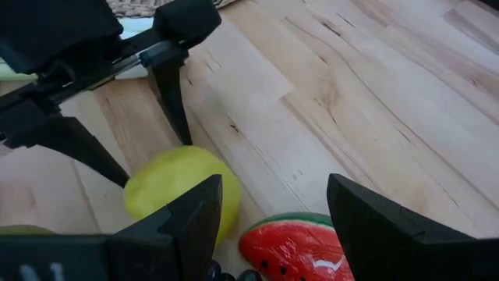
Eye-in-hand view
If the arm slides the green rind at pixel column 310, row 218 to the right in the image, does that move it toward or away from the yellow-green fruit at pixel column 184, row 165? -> away from
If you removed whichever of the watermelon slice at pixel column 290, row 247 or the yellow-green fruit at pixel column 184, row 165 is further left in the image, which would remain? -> the watermelon slice
